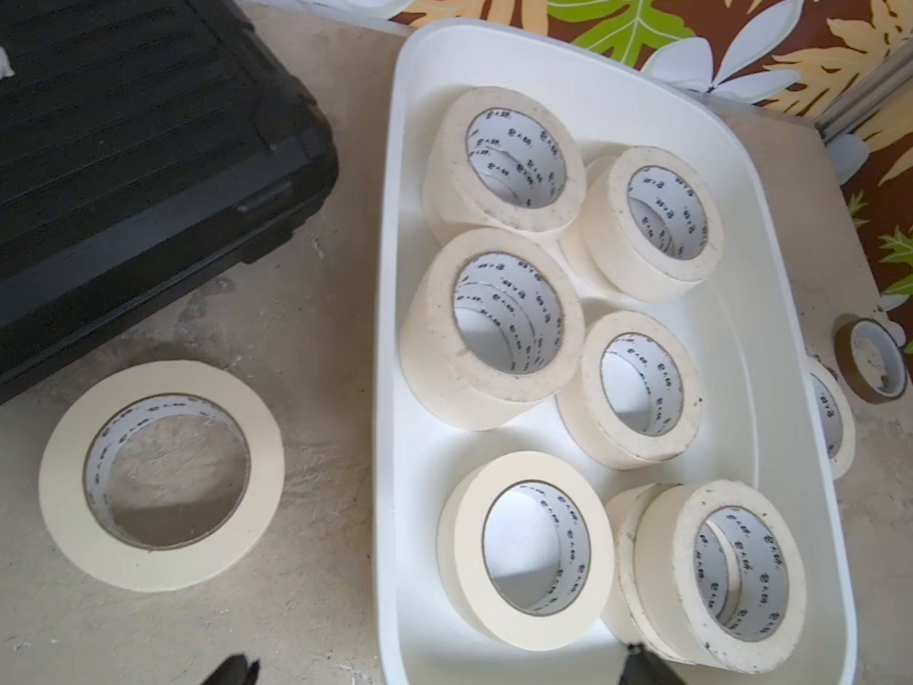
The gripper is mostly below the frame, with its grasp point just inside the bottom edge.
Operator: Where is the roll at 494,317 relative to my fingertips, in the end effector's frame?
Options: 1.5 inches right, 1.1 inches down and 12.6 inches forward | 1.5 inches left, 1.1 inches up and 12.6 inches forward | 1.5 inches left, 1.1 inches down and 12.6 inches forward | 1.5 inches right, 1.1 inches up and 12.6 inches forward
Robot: 1.5 inches right, 1.1 inches down and 12.6 inches forward
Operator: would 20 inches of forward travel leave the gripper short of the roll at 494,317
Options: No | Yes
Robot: No
